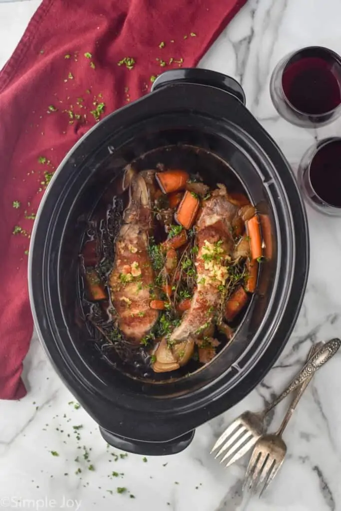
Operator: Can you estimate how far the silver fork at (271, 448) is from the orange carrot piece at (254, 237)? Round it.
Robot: 25 cm
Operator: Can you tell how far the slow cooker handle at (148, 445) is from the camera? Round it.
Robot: 77 cm
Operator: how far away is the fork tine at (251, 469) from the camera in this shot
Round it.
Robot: 90 cm
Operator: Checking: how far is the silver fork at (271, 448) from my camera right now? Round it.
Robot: 88 cm
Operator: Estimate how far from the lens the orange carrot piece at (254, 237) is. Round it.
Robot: 81 cm
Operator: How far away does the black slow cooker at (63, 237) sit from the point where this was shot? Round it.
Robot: 77 cm
